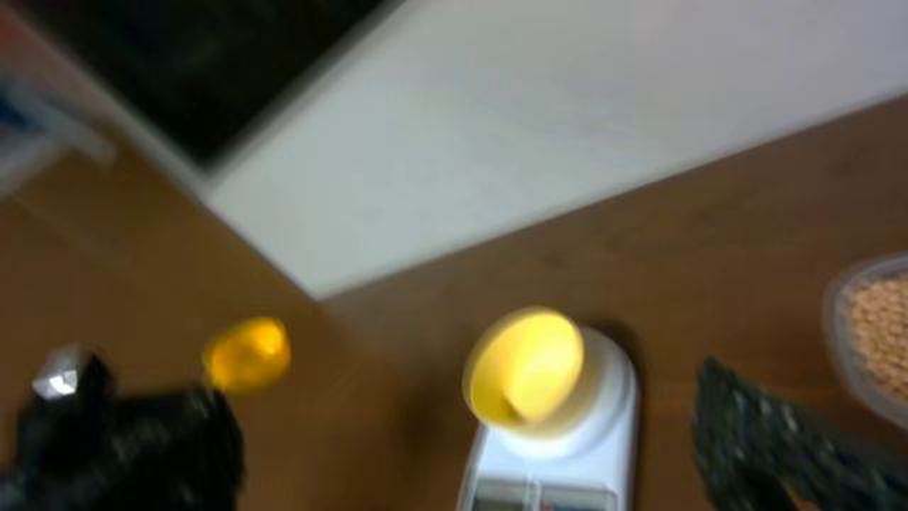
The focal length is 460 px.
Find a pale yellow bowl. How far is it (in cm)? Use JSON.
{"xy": [525, 364], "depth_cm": 46.1}
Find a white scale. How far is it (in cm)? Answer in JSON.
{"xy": [565, 473], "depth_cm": 38.3}
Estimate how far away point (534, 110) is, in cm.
61.9
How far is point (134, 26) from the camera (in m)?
0.90
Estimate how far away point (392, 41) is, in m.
0.62
